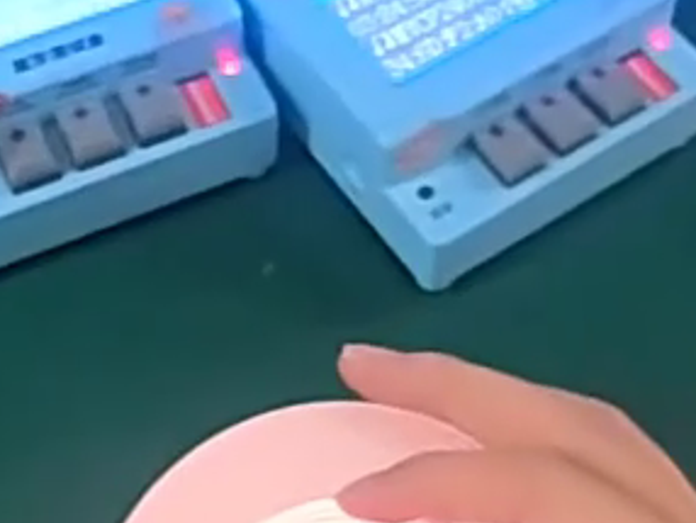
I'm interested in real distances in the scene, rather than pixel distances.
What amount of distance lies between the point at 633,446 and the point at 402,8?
5.71 inches

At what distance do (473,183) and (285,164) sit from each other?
0.063 m

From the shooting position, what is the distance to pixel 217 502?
0.286 metres

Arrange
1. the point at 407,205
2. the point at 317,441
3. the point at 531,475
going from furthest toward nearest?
1. the point at 407,205
2. the point at 317,441
3. the point at 531,475

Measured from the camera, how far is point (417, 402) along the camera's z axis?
291 millimetres

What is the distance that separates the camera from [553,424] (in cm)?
28.5

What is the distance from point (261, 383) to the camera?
1.189 feet

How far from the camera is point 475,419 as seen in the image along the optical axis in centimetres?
28.6

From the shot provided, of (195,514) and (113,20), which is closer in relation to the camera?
(195,514)

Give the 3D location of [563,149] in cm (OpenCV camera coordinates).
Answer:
(5.7, -3.0, 36.1)

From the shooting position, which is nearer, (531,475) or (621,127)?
(531,475)

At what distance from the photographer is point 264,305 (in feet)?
1.210

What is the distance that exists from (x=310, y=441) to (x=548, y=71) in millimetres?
133

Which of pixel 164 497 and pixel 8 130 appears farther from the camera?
pixel 8 130

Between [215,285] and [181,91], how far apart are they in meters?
0.054

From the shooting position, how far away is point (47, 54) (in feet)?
1.163

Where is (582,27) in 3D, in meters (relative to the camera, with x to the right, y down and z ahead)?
(0.064, -0.063, 0.366)

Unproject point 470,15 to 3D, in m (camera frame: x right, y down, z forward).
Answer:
(0.034, -0.067, 0.371)

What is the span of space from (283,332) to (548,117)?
0.092 meters

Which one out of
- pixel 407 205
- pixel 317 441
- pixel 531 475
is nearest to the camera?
pixel 531 475

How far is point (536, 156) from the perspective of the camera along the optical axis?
0.360m

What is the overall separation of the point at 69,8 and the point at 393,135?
0.098 m

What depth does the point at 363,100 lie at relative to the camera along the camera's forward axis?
35.0 centimetres
